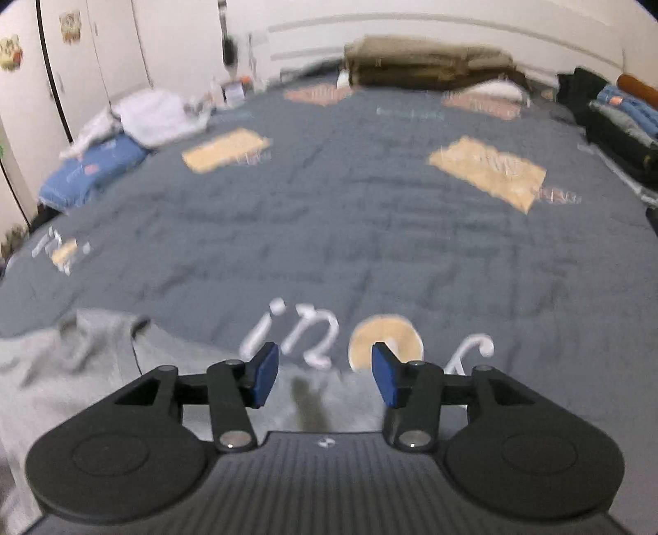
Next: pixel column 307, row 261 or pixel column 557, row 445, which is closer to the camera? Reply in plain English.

Pixel column 557, row 445 sits closer.

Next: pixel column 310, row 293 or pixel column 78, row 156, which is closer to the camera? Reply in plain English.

Pixel column 310, row 293 sits closer.

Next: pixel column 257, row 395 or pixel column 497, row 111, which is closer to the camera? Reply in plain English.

Pixel column 257, row 395 sits closer.

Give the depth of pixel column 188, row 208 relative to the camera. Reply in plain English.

I'd estimate 42 cm.

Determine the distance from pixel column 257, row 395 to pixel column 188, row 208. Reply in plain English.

My estimate is 40 cm.

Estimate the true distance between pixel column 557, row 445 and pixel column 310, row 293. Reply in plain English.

Around 24 cm, point to point.

